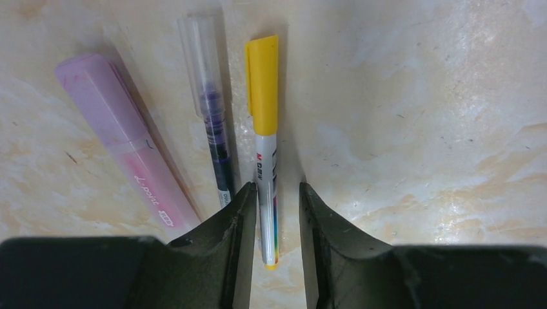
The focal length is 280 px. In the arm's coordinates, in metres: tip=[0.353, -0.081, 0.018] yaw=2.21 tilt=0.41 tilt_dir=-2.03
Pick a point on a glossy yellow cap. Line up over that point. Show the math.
Glossy yellow cap: at (260, 48)
Spot straight below the gripper: (278, 190)
Error right in the image ≈ -0.004 m
Error up in the image ≈ 0.073 m
Image right, in the arm's axes = (cos(yaw), sin(yaw)) = (cos(2.21), sin(2.21)) = (-0.597, 0.803)
Image up, in the arm's axes = (-sin(yaw), cos(yaw)) = (-0.803, -0.597)
Move = error right × image right + error up × image up = -0.004 × (-0.597, 0.803) + 0.073 × (-0.803, -0.597) = (-0.056, -0.047) m
Target = tip + move = (0.353, -0.081) + (-0.056, -0.047) = (0.297, -0.128) m
Length of the move = √((-0.056)² + (-0.047)²) = 0.073 m
Lined up to begin with (within 0.02 m)? 0.073 ≥ 0.02, so no
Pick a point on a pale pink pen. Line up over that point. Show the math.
Pale pink pen: at (88, 76)
Spot straight below the gripper: (278, 190)
Error right in the image ≈ -0.078 m
Error up in the image ≈ 0.062 m
Image right, in the arm's axes = (cos(yaw), sin(yaw)) = (cos(2.21), sin(2.21)) = (-0.597, 0.803)
Image up, in the arm's axes = (-sin(yaw), cos(yaw)) = (-0.803, -0.597)
Move = error right × image right + error up × image up = -0.078 × (-0.597, 0.803) + 0.062 × (-0.803, -0.597) = (-0.003, -0.100) m
Target = tip + move = (0.353, -0.081) + (-0.003, -0.100) = (0.350, -0.181) m
Length of the move = √((-0.003)² + (-0.100)²) = 0.100 m
Lined up to begin with (within 0.02 m)? 0.100 ≥ 0.02, so no
